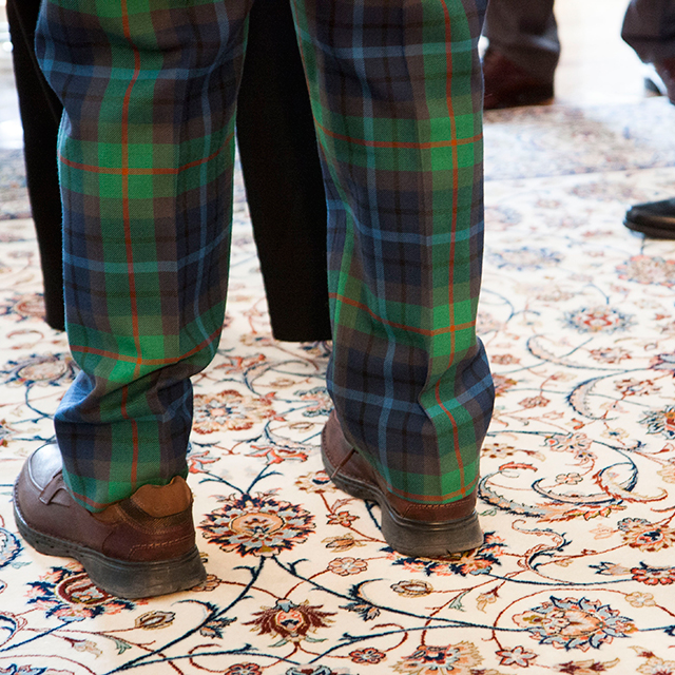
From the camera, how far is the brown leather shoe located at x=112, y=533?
1347 mm.
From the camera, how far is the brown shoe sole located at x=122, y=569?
1351 mm.
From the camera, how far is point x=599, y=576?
1386 mm.
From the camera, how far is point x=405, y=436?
1380 mm.
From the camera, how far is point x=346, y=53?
1257 mm.
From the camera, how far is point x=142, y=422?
1311 mm.
